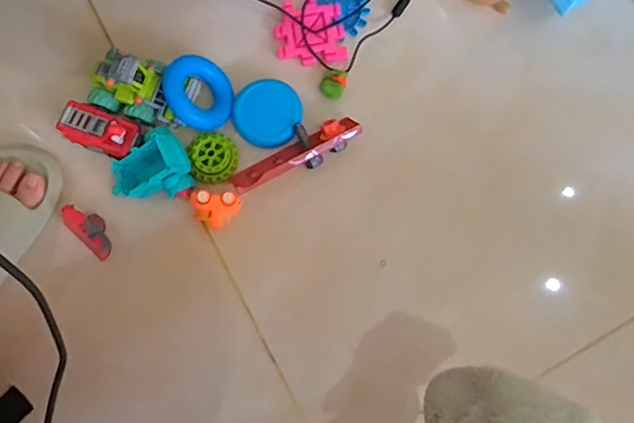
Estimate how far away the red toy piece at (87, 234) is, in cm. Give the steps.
Opposite edges: (63, 206), (110, 253)
Actual span ≈ 7.1 cm
Span in the image = √((110 − 63)² + (253 − 206)²) = 66 px
Focal length ≈ 540 px
Depth = focal length × actual span / span in the image = 540 × 7.1 / 66 = 58.1 cm
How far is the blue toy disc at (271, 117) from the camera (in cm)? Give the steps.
Opposite edges: (231, 114), (303, 114)
Actual span ≈ 8.0 cm
Span in the image = 303 − 231 = 72 px
Depth = focal length × actual span / span in the image = 540 × 8.0 / 72 = 60.0 cm
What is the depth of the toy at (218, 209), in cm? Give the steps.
Opposite edges: (189, 202), (241, 202)
Actual span ≈ 5.6 cm
Span in the image = 241 − 189 = 52 px
Depth = focal length × actual span / span in the image = 540 × 5.6 / 52 = 58.2 cm
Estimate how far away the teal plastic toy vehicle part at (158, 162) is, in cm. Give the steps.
Opposite edges: (111, 164), (191, 164)
Actual span ≈ 8.5 cm
Span in the image = 191 − 111 = 80 px
Depth = focal length × actual span / span in the image = 540 × 8.5 / 80 = 57.4 cm
